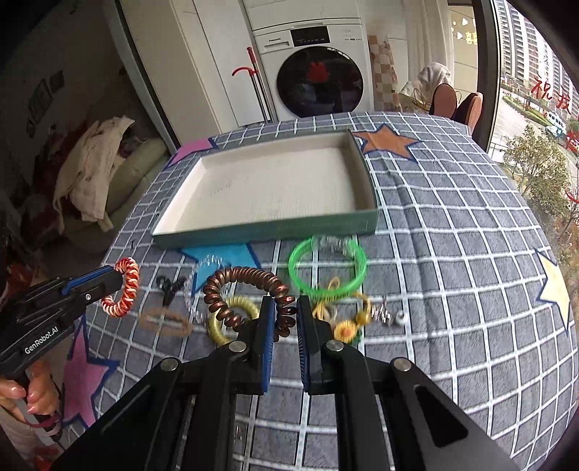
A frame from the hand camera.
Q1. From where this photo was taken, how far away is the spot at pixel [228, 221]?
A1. 29.3 centimetres

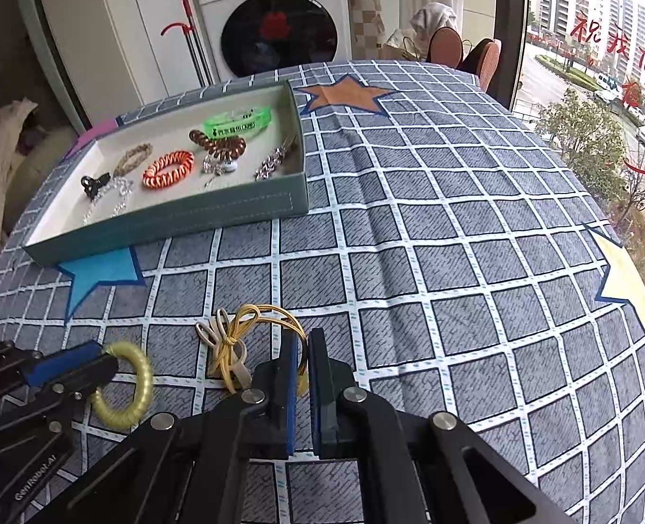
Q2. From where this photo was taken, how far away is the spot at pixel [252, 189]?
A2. 18.2 centimetres

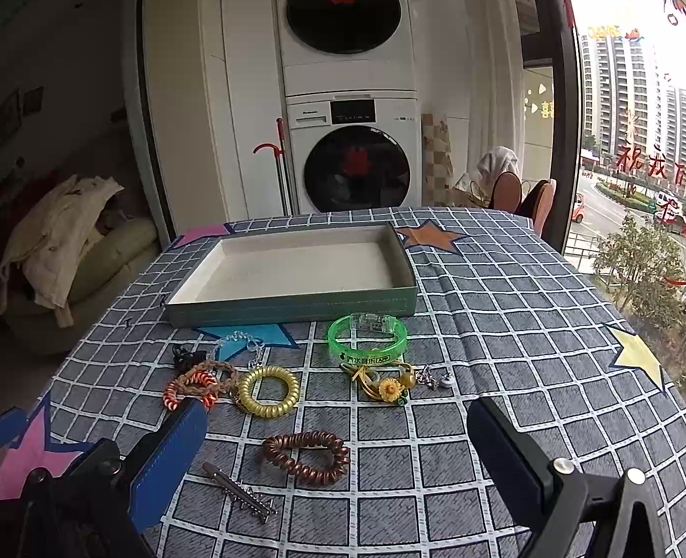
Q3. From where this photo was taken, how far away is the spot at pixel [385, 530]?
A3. 14.0 centimetres

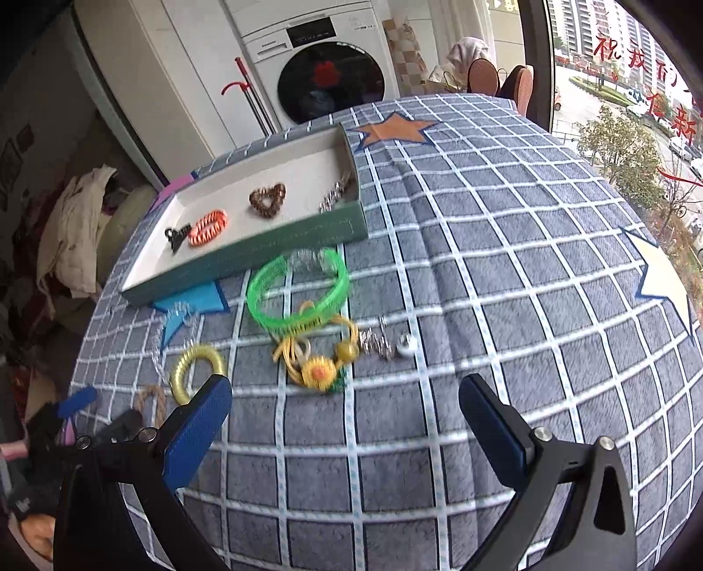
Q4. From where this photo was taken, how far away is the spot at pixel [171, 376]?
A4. 17.9 centimetres

